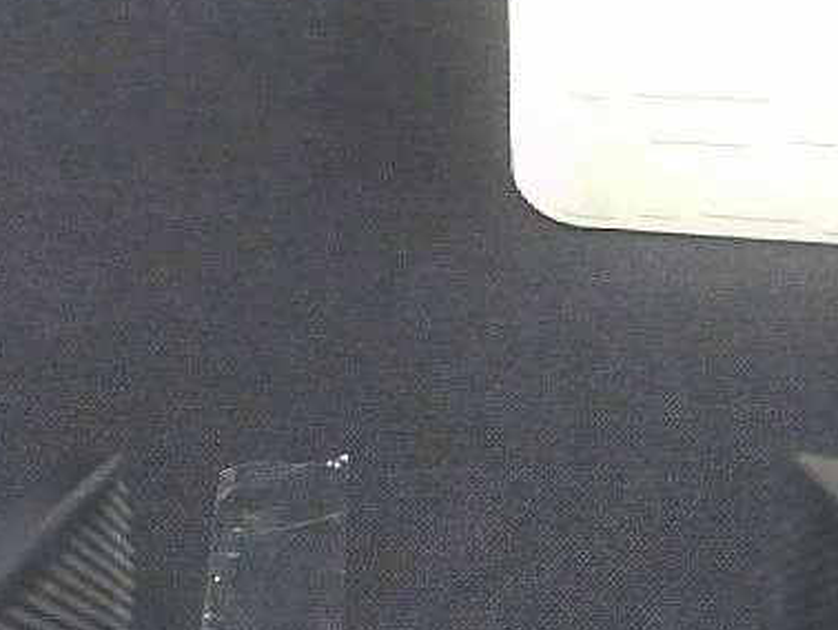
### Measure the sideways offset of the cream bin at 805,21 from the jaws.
Right 111 mm

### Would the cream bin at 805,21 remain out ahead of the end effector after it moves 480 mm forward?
Nope

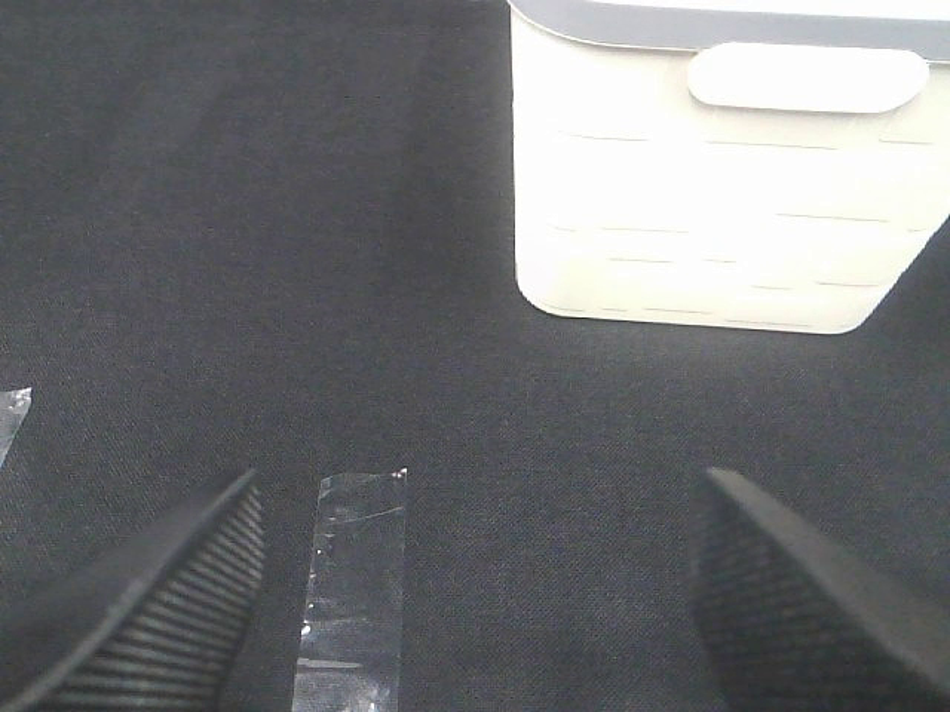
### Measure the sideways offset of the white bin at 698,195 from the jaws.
Right 108 mm

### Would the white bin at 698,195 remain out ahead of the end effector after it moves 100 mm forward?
Yep

